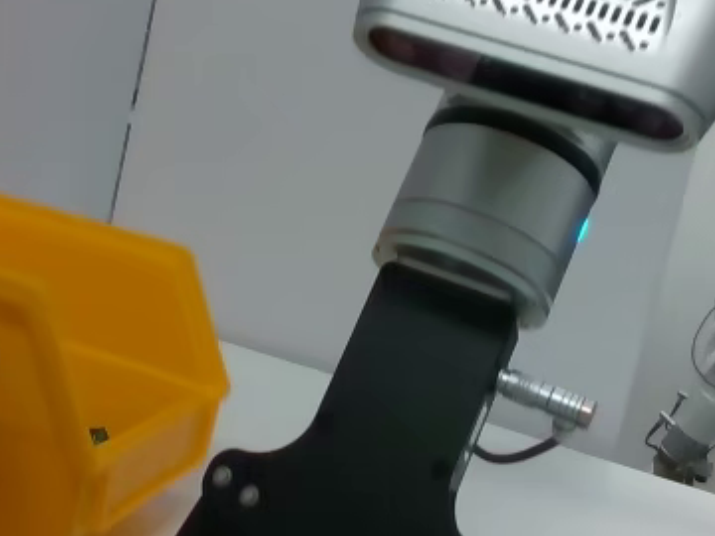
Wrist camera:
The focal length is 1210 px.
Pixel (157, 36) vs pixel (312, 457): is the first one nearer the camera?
No
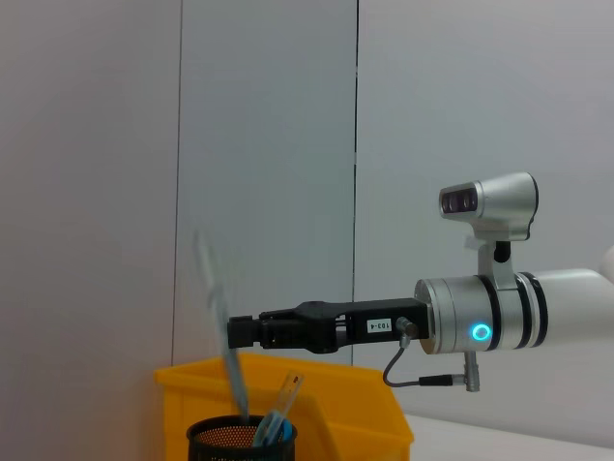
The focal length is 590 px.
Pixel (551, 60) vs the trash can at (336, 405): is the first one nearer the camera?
No
